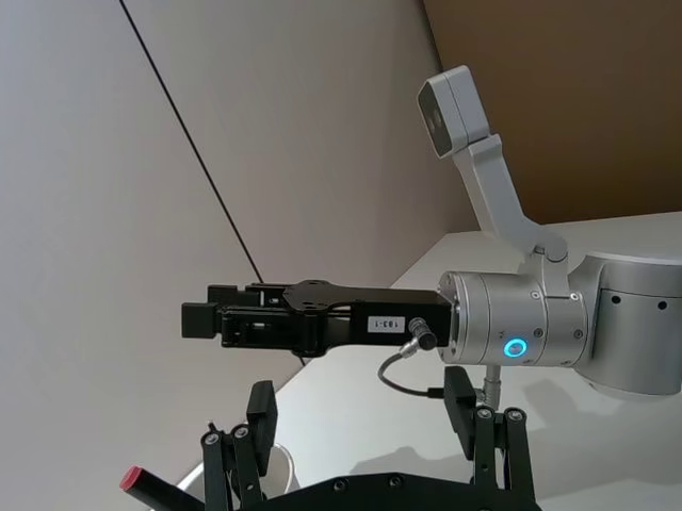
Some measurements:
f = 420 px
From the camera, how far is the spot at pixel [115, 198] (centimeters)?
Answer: About 43.4 centimeters.
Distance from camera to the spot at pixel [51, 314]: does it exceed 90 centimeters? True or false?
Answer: False.
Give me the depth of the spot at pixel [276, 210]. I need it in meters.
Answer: About 0.570 meters.
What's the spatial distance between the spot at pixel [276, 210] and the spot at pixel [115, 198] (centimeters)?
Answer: About 20.0 centimeters.
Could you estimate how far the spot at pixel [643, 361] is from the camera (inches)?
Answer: About 8.8 inches.
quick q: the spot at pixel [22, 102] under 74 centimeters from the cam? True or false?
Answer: True.
